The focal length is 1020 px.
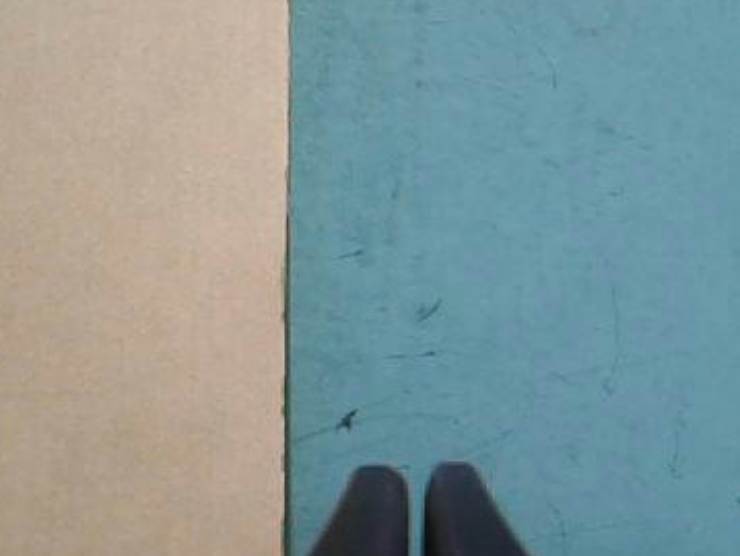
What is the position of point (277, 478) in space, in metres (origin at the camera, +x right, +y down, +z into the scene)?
(-0.021, 0.046, 0.233)

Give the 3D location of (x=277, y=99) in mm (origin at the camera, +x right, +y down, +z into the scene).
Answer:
(-24, -47, 266)

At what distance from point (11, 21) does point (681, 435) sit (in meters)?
0.20

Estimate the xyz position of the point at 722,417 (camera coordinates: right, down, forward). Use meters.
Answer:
(0.082, 0.033, 0.237)

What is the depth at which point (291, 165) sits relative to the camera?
0.26 metres

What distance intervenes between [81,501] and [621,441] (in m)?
0.12

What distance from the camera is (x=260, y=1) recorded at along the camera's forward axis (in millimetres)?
276

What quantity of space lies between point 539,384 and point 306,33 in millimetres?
112

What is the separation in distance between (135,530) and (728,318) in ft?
0.48

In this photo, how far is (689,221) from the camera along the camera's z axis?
0.832 feet

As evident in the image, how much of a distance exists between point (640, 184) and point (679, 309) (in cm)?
3.4

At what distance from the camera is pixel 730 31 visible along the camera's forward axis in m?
0.27

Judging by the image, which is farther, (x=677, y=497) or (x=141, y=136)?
(x=141, y=136)

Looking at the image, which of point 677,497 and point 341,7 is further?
point 341,7

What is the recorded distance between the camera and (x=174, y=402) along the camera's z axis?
23.9 centimetres

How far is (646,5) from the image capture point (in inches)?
10.81

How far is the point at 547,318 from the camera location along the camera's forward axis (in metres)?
0.25

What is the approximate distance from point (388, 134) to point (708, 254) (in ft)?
0.28

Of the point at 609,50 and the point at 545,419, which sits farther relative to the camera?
the point at 609,50

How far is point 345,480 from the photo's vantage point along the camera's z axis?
23.4 cm

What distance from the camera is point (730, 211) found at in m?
0.25
